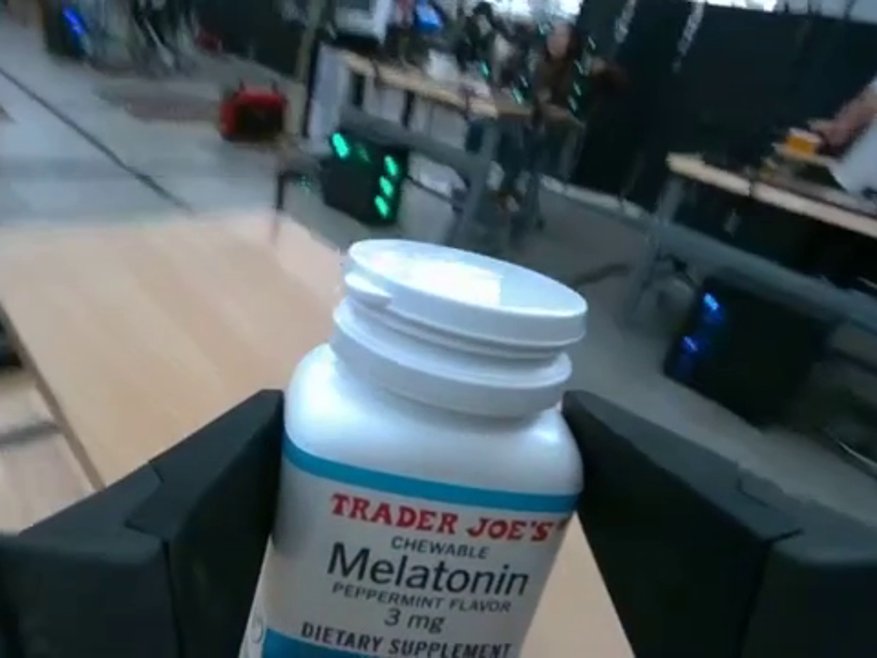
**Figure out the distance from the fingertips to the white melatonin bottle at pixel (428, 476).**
2.4 cm

